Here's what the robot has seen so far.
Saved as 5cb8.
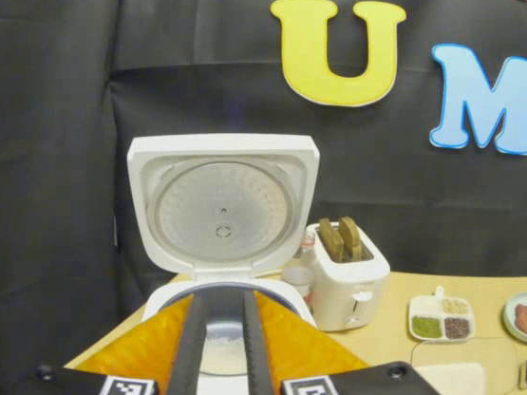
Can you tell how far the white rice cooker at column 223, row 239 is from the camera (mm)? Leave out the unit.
487
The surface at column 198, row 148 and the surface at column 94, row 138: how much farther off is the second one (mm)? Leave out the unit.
447
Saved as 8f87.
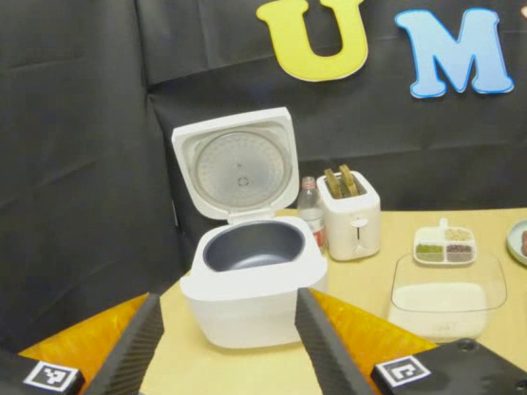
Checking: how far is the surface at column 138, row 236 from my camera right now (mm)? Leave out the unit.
1088
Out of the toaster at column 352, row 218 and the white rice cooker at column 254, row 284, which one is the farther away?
toaster
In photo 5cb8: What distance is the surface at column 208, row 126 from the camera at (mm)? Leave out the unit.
877
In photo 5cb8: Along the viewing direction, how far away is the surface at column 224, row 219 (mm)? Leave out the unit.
466
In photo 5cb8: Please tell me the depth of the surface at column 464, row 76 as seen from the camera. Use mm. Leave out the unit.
626
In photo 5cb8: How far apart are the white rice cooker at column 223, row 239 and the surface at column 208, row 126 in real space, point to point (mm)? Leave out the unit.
514
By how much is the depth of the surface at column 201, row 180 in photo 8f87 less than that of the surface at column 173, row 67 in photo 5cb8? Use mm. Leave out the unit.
154
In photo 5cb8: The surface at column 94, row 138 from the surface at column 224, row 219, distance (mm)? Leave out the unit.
644
